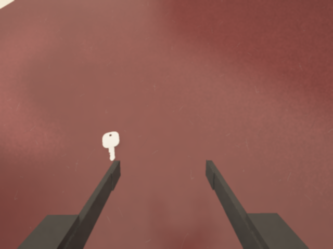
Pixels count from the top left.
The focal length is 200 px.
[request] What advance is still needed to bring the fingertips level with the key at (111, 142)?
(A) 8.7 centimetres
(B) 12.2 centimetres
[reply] B
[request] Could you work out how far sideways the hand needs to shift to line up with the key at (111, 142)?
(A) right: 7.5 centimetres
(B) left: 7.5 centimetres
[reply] B
